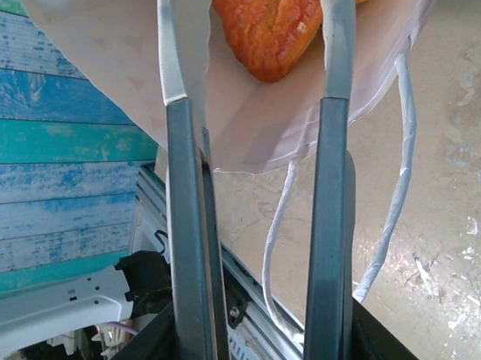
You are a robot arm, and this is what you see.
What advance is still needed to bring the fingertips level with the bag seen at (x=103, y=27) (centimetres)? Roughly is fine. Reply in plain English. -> 16 cm.
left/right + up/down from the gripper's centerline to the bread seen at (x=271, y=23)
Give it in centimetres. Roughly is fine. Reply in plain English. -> Shift it 0 cm to the right and 7 cm up.
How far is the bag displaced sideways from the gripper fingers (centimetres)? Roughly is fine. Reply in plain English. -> 10 cm to the left, roughly.
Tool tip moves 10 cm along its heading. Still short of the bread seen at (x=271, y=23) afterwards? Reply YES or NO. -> YES
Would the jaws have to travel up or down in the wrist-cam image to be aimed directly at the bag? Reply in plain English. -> Up in the wrist-cam view.
